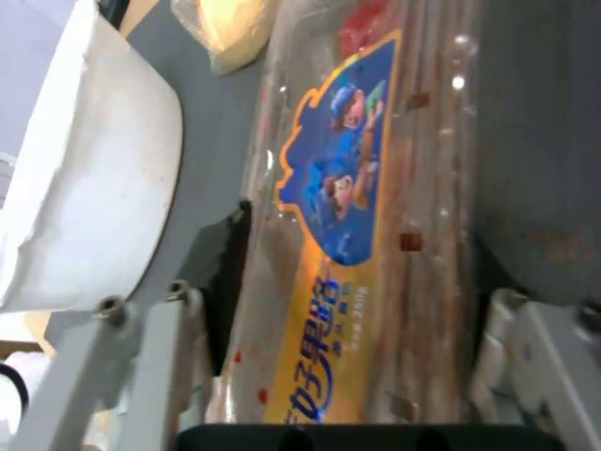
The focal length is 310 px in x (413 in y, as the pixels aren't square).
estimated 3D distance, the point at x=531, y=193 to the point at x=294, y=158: 8.6 cm.
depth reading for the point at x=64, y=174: 20.1 cm.
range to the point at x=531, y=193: 10.1 cm.
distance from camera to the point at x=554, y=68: 10.3 cm.
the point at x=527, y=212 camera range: 10.1 cm.
